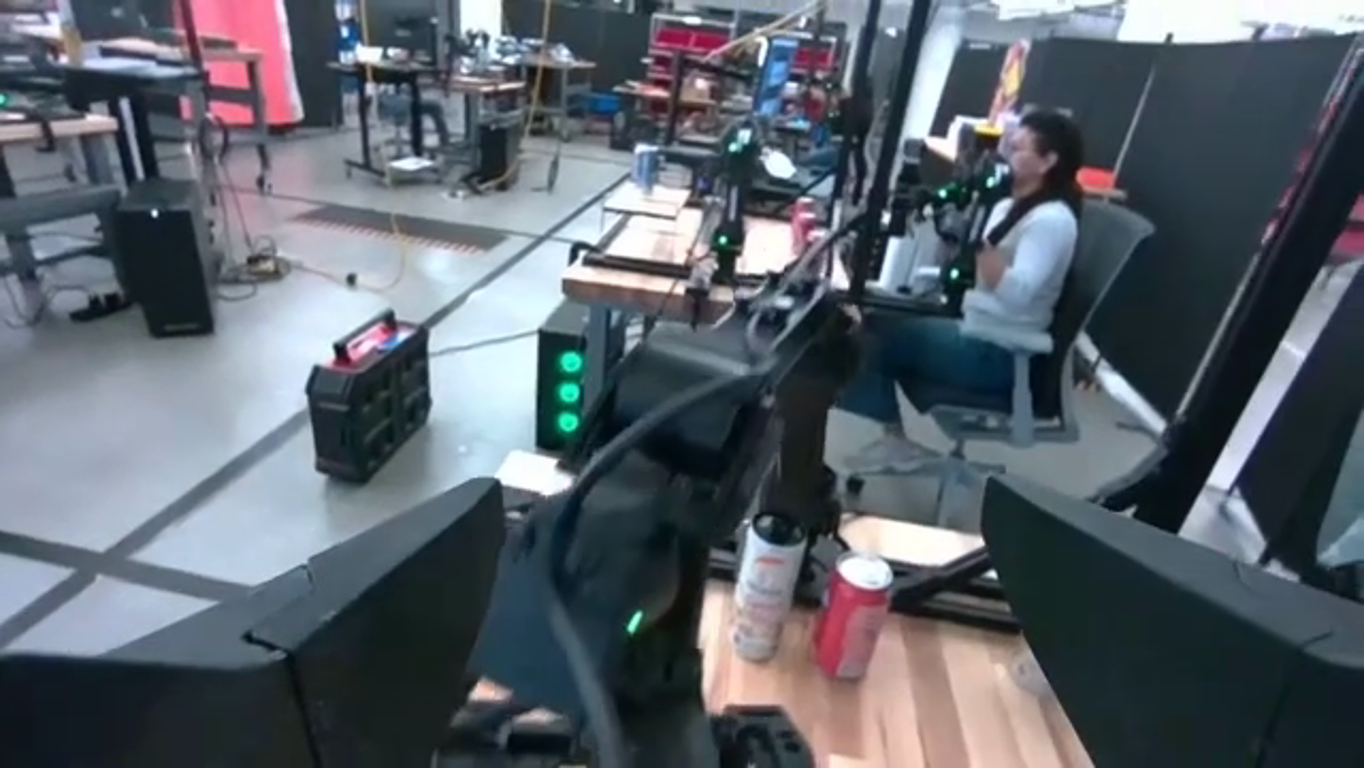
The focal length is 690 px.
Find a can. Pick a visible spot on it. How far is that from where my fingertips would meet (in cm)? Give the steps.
Where the fingertips would meet: pixel (750, 511), depth ≈ 11.0 cm
Can: pixel (855, 611), depth ≈ 66.4 cm
Ahead = object depth - fingertip depth = 66.4 - 11.0 = 55.4 cm
Right of the fingertips ≈ 15.3 cm
Down from the fingertips ≈ 19.4 cm
Distance = sqrt(ahead^2 + right^2 + down^2) = sqrt(55.4^2 + 15.3^2 + 19.4^2) = 60.7 cm
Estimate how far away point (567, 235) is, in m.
5.077
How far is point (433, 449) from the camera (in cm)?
248.2
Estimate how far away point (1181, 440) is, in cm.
66.7
